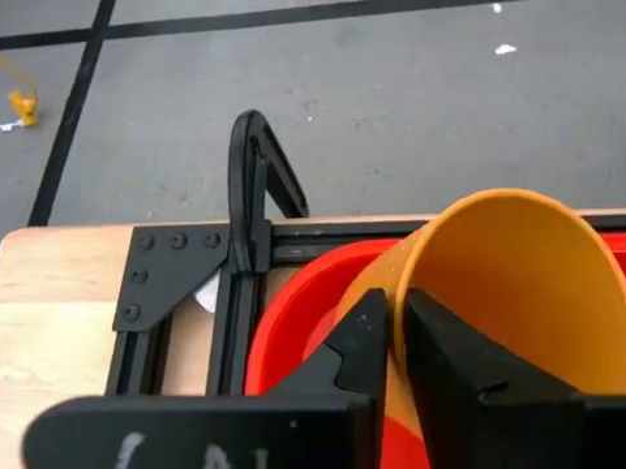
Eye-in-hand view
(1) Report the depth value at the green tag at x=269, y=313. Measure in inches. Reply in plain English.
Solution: I don't see the green tag anywhere in the frame.
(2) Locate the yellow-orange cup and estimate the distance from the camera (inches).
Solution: x=535, y=287, 5.2 inches
